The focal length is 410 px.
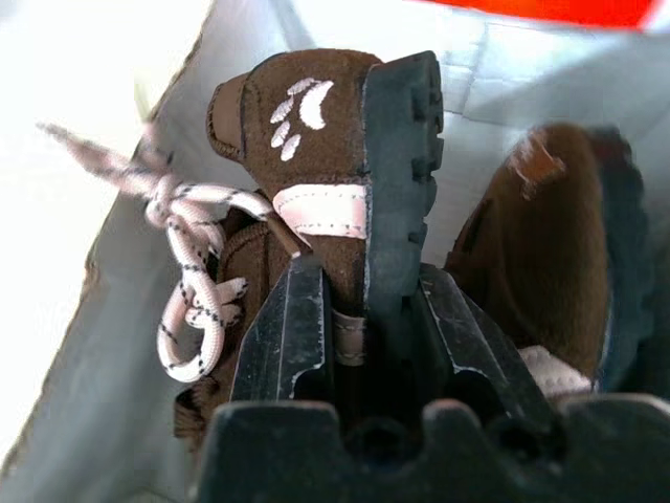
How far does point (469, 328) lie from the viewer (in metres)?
0.07

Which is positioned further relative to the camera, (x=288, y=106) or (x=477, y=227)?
(x=477, y=227)

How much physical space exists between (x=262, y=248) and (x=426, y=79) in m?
0.06

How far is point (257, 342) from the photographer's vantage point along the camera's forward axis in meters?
0.07

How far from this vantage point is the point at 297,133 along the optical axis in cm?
9.0

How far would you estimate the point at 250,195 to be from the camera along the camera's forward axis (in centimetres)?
11.2

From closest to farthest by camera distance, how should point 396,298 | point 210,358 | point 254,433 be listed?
point 254,433 < point 396,298 < point 210,358

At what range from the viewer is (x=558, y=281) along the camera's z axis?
3.80 inches

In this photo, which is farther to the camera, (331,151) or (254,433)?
(331,151)

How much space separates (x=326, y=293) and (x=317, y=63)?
0.05 meters

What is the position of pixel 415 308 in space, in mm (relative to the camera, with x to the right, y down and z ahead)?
(16, 11, 78)

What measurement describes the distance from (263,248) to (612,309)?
8.4cm

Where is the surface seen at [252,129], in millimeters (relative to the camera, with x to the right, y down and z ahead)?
(-18, -29, 99)

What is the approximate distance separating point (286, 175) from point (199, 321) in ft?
0.16

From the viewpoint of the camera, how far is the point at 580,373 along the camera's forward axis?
86mm

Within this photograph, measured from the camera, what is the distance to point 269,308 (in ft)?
0.25

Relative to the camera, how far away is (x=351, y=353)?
0.264 feet

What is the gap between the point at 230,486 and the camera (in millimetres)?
48

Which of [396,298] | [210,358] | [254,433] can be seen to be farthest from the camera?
[210,358]

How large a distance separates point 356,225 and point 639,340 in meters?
0.07

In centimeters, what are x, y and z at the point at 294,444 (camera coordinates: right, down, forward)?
(-0.4, 2.5, 5.3)

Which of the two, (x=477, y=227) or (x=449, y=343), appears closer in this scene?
(x=449, y=343)
